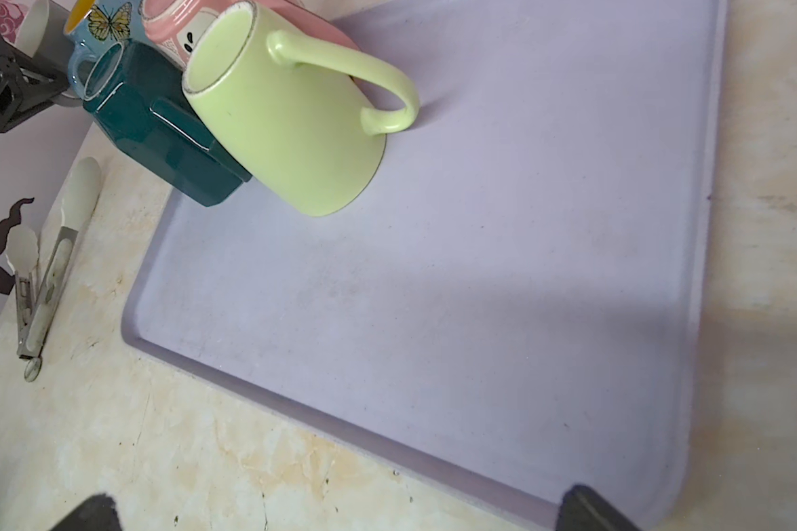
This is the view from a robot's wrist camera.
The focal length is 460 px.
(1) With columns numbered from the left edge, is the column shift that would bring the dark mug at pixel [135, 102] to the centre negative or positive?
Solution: Positive
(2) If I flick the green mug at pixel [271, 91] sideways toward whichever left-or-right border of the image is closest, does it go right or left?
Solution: Left
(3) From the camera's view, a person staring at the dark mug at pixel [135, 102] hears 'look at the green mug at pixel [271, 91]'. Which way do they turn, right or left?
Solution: Right
